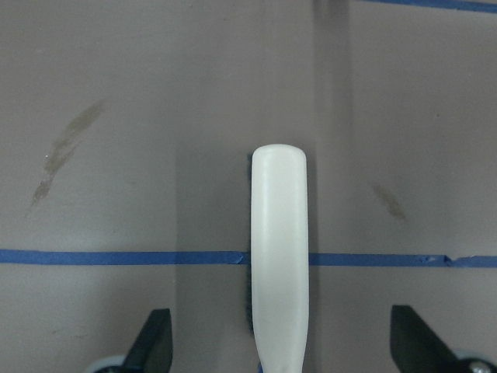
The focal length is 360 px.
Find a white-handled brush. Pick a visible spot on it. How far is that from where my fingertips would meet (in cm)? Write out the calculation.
Where the fingertips would meet: at (278, 317), depth ≈ 16.0 cm
White-handled brush: at (278, 228), depth ≈ 23.8 cm
Forward = object depth − fingertip depth = 23.8 − 16.0 = 7.8 cm
Right of the fingertips ≈ 0.6 cm
Down from the fingertips ≈ -3.0 cm
Distance = √(forward² + right² + down²) = √(7.8² + 0.6² + (-3.0)²) = 8.4 cm
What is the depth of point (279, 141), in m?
0.303
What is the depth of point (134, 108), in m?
0.295
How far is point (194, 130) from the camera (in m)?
0.297
